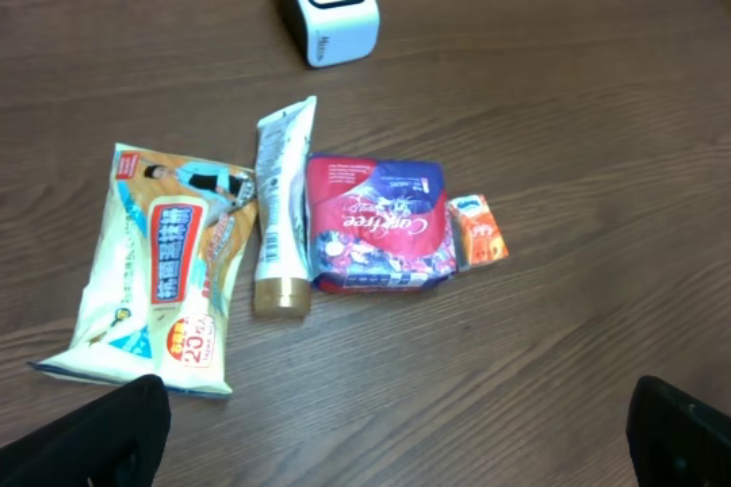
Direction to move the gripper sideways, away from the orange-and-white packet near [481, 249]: left.
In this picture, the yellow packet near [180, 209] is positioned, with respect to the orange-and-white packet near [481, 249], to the left.
